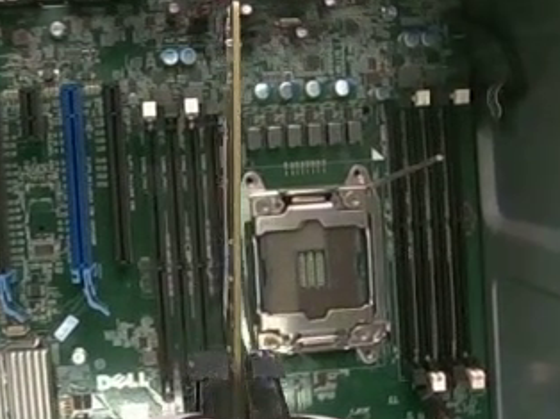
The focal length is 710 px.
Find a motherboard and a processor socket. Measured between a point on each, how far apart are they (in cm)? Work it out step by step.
Motherboard: pixel (65, 127), depth ~ 34.9 cm
Processor socket: pixel (314, 257), depth ~ 36.4 cm
Gap across the image ~ 14.3 cm
Depth gap = 36.4 - 34.9 = 1.5 cm
Straight-line distance = sqrt(gap across the image**2 + depth gap**2) = sqrt(14.3**2 + 1.5**2) = 14.4 cm
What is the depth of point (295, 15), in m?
0.365
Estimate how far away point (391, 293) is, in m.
0.368
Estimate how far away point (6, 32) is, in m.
0.356
